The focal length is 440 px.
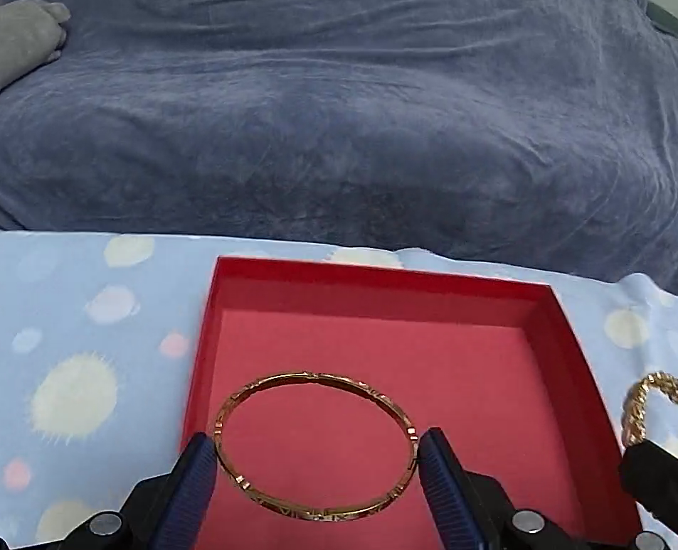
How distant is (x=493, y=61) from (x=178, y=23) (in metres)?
0.778

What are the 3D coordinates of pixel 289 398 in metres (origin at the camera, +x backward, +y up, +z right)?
(-0.257, -0.075, -0.030)

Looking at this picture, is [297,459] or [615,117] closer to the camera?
[297,459]

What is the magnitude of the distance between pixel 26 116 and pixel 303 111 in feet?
1.752

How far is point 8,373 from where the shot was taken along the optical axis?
0.232m

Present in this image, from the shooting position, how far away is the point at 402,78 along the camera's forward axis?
877 millimetres

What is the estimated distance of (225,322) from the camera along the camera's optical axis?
0.292 meters

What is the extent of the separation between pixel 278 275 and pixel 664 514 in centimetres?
24.7

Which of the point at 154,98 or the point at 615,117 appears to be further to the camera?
the point at 615,117

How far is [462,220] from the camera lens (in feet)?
2.664

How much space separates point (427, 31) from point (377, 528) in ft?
3.463

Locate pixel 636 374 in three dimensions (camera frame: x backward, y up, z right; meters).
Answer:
(-0.310, -0.078, 0.260)

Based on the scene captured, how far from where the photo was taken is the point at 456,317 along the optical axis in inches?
12.49

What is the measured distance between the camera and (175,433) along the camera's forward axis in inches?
8.99

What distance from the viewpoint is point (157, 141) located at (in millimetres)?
680

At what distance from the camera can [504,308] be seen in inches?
12.38

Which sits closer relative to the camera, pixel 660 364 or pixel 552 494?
pixel 552 494
